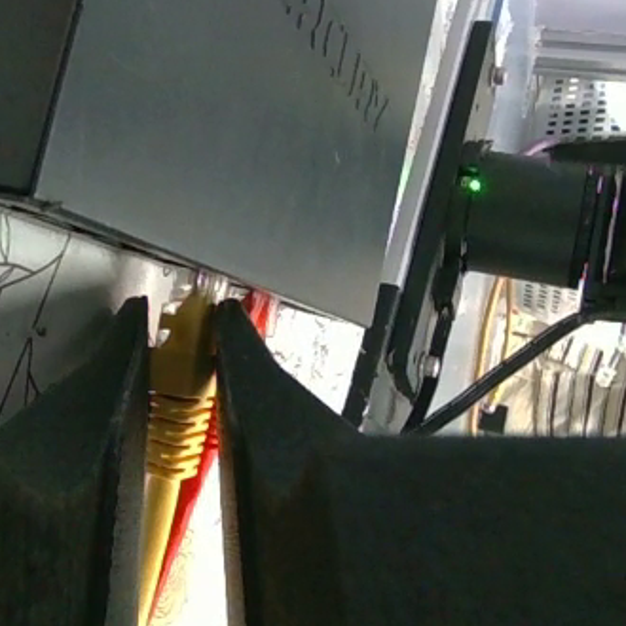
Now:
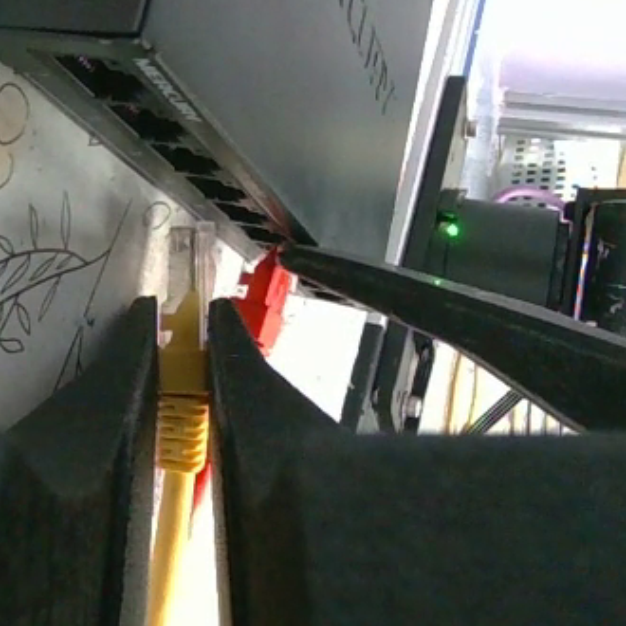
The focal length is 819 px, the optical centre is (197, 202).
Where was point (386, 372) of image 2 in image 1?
[402, 333]
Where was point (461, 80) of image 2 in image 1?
[489, 26]
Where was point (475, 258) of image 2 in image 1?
[498, 213]
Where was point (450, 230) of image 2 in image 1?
[472, 185]
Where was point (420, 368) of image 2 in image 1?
[439, 326]
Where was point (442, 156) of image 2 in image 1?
[466, 108]
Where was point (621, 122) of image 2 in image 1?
out of view
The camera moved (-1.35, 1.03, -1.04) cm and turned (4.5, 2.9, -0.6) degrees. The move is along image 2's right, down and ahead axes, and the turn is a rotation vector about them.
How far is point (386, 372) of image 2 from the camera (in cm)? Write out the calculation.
Match in image 1: (402, 333)
Lens distortion: small
Without the rotation = (402, 333) rotated by (-4.5, -2.9, 0.6) degrees = (360, 400)
Disparity in y = 400 − 372 = 28 px
Pixels from centre = 400 − 202 = 198 px
Depth = (focal length × move down − pixels from centre × move ahead) / disparity = (819 × 1.03 − 198 × (-1.04)) / 28 = (843.57 − (-205.92)) / 28 = 1049.49 / 28 = 37.5 cm
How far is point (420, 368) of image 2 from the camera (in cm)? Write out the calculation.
Match in image 1: (439, 326)
Lens distortion: small
Without the rotation = (439, 326) rotated by (-4.5, -2.9, 0.6) degrees = (396, 393)
Disparity in y = 393 − 368 = 25 px
Pixels from centre = 393 − 202 = 191 px
Depth = (focal length × move down − pixels from centre × move ahead) / disparity = (819 × 1.03 − 191 × (-1.04)) / 25 = (843.57 − (-198.64)) / 25 = 1042.21 / 25 = 41.7 cm
